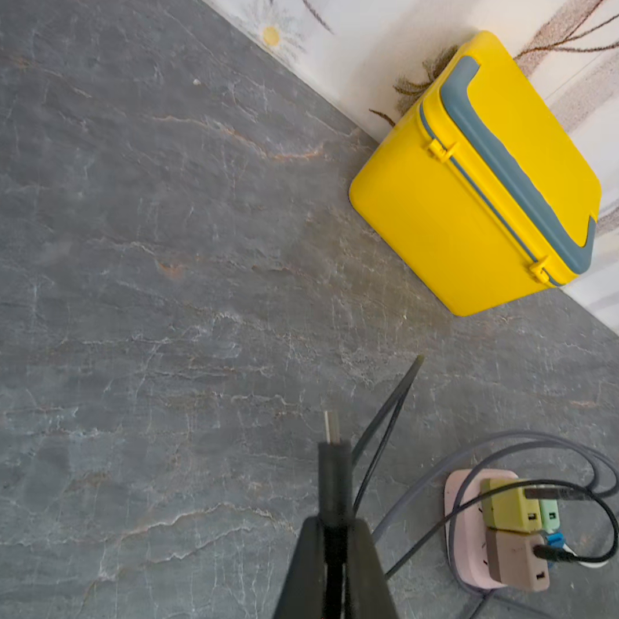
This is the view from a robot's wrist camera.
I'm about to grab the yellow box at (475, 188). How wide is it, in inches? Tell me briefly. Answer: The breadth of the yellow box at (475, 188) is about 8.2 inches.
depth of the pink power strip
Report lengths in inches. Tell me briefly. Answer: The pink power strip is at a depth of 14.1 inches.
